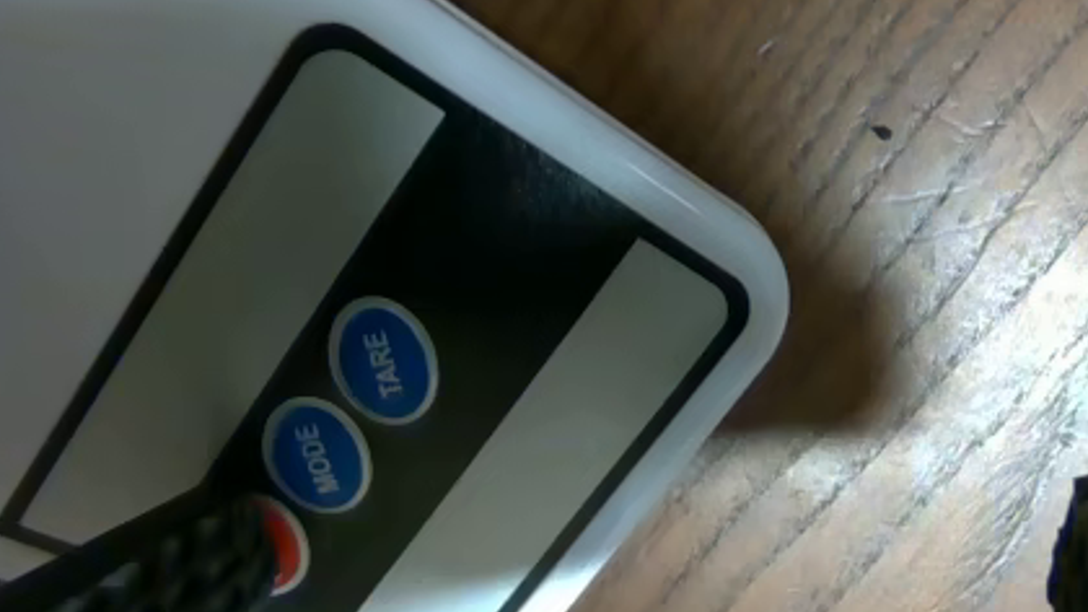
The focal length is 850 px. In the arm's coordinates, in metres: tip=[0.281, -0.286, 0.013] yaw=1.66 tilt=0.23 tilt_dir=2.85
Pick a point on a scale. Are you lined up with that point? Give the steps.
Scale: at (262, 250)
Going straight down, the gripper lands at: (656, 502)
Offset right in the image ≈ -0.041 m
Offset up in the image ≈ 0.034 m
Image right, in the arm's axes = (cos(yaw), sin(yaw)) = (cos(1.66), sin(1.66)) = (-0.089, 0.996)
Image up, in the arm's axes = (-sin(yaw), cos(yaw)) = (-0.996, -0.089)
Move = offset right × image right + offset up × image up = -0.041 × (-0.089, 0.996) + 0.034 × (-0.996, -0.089) = (-0.030, -0.044) m
Target = tip + move = (0.281, -0.286) + (-0.030, -0.044) = (0.251, -0.330) m
Length of the move = √((-0.030)² + (-0.044)²) = 0.053 m
Lined up (within 0.02 m)? 0.053 ≥ 0.02, so no
